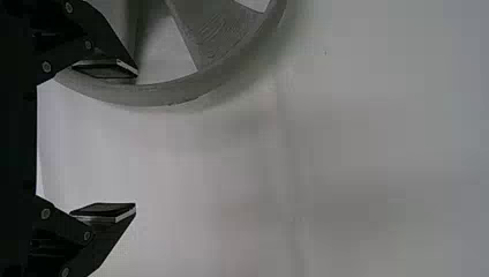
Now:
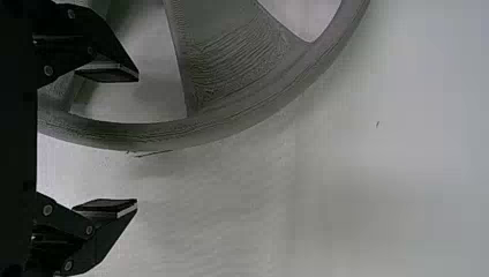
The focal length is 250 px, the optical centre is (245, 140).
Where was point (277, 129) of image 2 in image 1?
[259, 74]
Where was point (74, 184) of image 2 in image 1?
[137, 142]
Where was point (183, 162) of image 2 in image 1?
[204, 110]
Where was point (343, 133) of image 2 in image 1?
[304, 65]
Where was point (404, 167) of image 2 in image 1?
[351, 77]
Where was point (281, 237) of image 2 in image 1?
[282, 142]
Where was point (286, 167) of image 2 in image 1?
[272, 97]
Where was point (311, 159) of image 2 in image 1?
[288, 87]
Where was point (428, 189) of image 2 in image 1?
[372, 87]
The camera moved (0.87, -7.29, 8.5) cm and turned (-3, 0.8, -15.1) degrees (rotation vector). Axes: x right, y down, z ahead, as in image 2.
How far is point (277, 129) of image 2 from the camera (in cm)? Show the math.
In image 1: (259, 74)
Lens distortion: small
Corrected for the turn = (259, 74) rotated by (3, -0.8, 15.1) degrees = (274, 66)
Shift in y = 66 - 129 = -63 px
Pixels from centre = 66 - 140 = -74 px
Depth = (focal length * move down - pixels from centre * move ahead) / shift = (250 * (-7.29) - (-74) * 8.5) / (-63) = (-1822.5 - (-629)) / (-63) = -1193.5 / (-63) = 18.9 cm
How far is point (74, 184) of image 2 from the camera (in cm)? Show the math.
In image 1: (137, 142)
Lens distortion: small
Corrected for the turn = (137, 142) rotated by (3, -0.8, 15.1) degrees = (137, 100)
Shift in y = 100 - 184 = -84 px
Pixels from centre = 100 - 140 = -40 px
Depth = (focal length * move down - pixels from centre * move ahead) / shift = (250 * (-7.29) - (-40) * 8.5) / (-84) = (-1822.5 - (-340)) / (-84) = -1482.5 / (-84) = 17.6 cm
